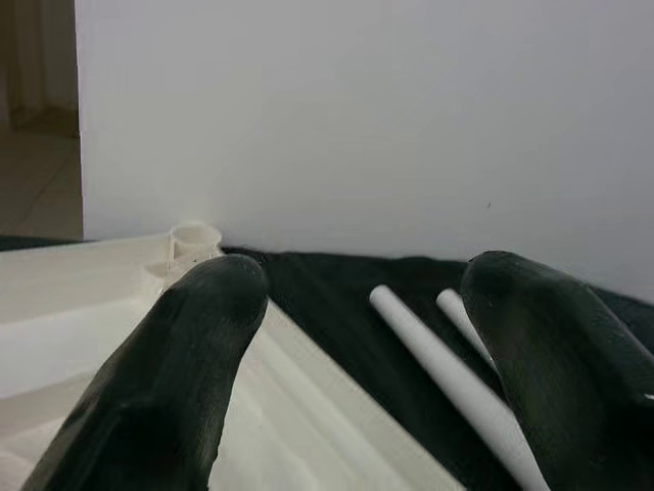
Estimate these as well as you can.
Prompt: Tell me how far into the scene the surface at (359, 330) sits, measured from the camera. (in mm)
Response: 460

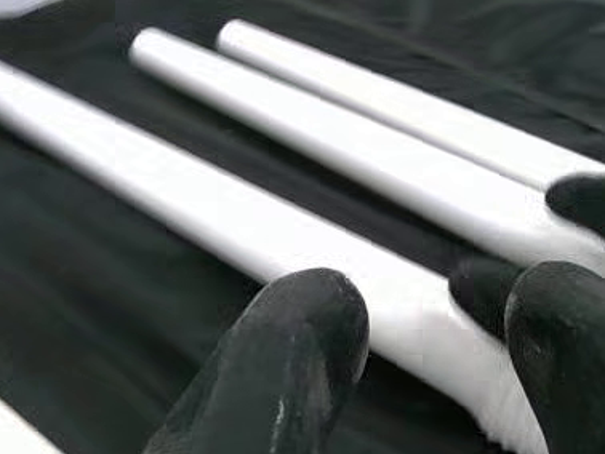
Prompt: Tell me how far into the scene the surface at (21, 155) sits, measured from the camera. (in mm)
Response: 361

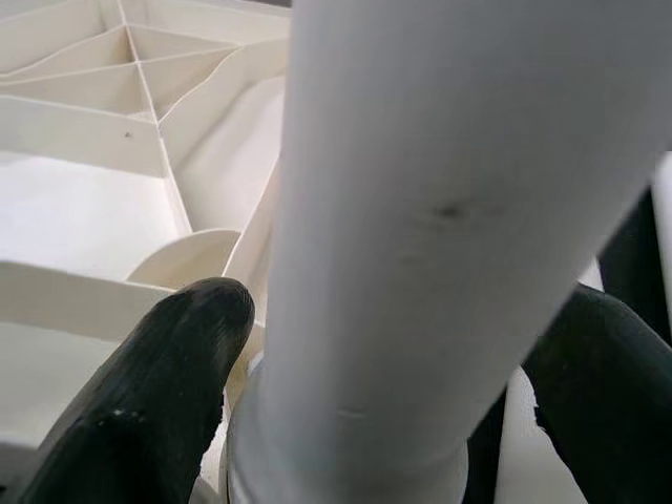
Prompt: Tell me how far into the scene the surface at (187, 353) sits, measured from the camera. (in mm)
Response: 67

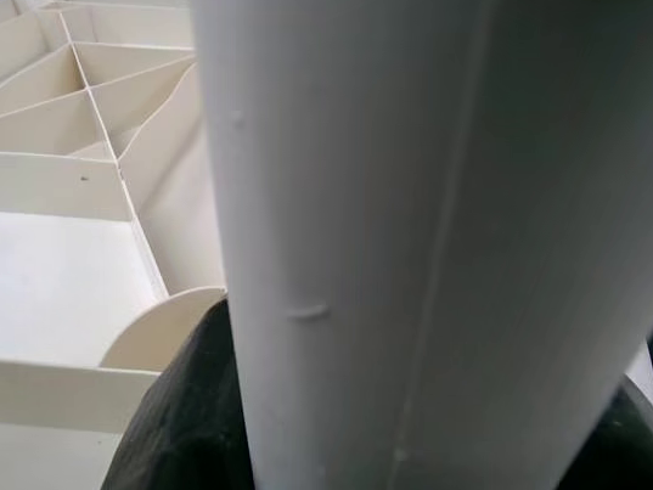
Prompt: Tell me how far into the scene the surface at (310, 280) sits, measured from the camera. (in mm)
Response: 48

